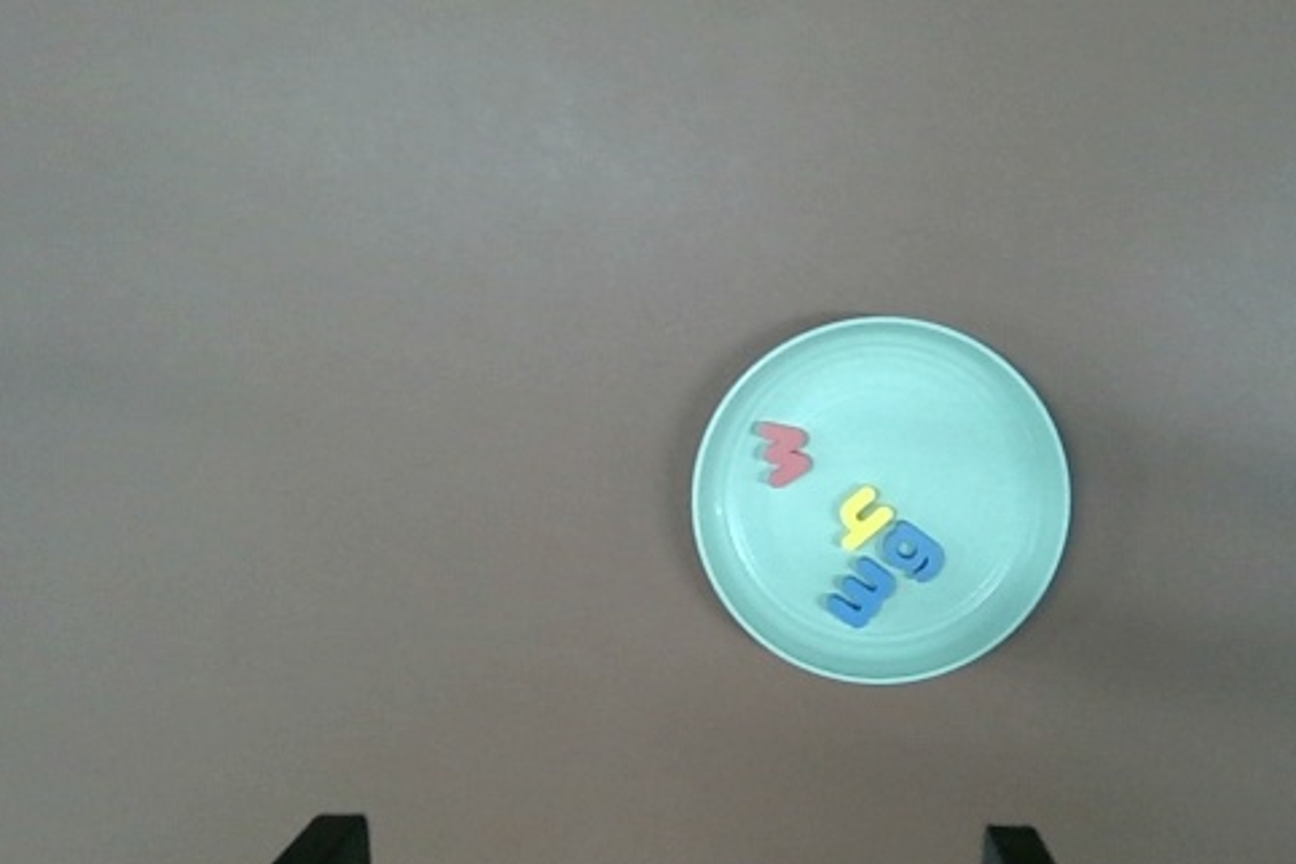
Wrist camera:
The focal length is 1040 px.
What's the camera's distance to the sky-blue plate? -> about 0.565 metres
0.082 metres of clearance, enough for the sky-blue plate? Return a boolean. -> false
